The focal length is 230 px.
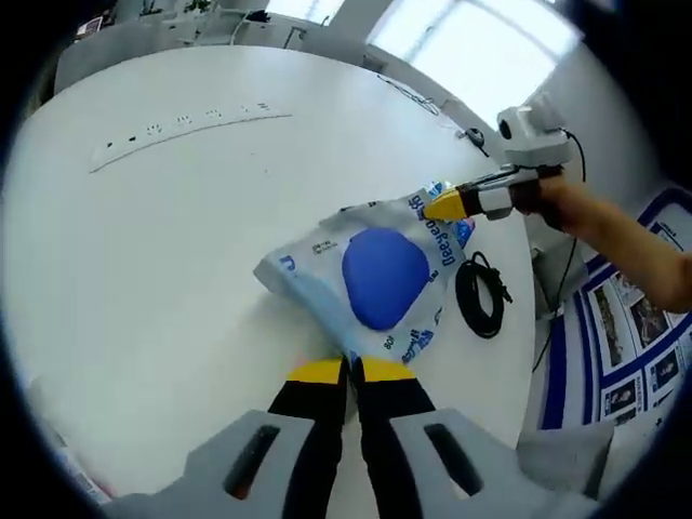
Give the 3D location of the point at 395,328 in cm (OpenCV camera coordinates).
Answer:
(3.1, 5.2, 15.8)

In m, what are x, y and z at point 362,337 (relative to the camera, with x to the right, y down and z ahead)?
(0.006, 0.050, 0.135)

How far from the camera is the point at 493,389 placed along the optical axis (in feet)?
0.646

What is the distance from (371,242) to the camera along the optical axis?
0.595 ft

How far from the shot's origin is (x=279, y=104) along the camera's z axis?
11.47 inches

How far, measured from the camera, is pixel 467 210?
208mm

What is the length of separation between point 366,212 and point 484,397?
236 millimetres

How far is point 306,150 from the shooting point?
25.1cm

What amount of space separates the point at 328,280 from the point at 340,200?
4.60 inches

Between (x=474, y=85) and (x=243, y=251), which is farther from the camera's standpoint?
(x=474, y=85)

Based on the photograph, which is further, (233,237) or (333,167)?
(333,167)

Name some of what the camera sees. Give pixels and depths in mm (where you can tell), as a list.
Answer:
- white bag [369,279]: 160 mm
- black coiled cable [479,297]
- table [162,270]: 113 mm
- long white power strip [184,119]: 183 mm

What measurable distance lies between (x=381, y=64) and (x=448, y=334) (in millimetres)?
2527

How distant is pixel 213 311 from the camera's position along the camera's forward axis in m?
0.120

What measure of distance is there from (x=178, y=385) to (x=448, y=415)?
0.136m

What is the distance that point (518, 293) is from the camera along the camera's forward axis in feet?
1.152

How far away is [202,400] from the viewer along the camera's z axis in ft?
0.292

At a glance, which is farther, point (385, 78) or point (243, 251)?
point (385, 78)
